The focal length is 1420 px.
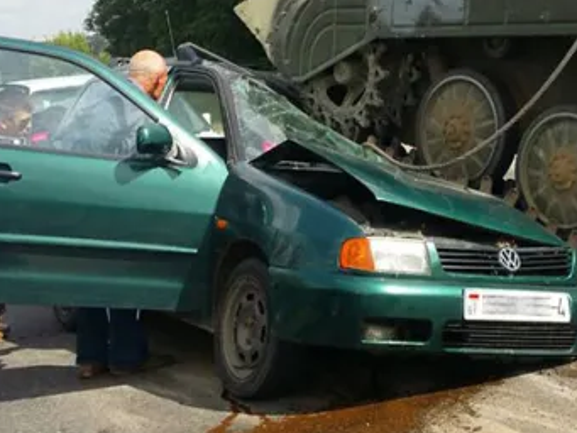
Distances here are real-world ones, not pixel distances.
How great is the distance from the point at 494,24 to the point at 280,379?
355 cm

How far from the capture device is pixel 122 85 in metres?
7.22

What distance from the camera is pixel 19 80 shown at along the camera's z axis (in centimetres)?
705

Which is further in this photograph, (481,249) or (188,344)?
(188,344)

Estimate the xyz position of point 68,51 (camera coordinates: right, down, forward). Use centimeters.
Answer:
(-108, -82, 719)

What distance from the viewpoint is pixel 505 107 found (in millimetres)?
9691

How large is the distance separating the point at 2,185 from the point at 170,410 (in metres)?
1.31

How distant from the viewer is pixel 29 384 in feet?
24.5

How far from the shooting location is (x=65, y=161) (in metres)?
6.95

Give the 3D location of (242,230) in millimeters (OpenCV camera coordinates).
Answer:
(-212, 67, 6757)

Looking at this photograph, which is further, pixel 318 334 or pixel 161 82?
pixel 161 82

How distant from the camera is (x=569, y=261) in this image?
22.6 feet

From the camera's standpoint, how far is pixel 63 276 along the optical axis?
6.86m

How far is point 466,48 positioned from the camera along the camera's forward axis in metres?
10.1

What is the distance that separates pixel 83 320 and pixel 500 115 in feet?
11.7

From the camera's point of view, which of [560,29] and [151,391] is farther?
[560,29]

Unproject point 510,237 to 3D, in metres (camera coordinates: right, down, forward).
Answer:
(1.06, 0.10, 6.76)

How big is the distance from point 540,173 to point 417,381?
9.20ft

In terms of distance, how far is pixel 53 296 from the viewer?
6.81 m

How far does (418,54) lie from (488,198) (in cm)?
308

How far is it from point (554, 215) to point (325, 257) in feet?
10.7
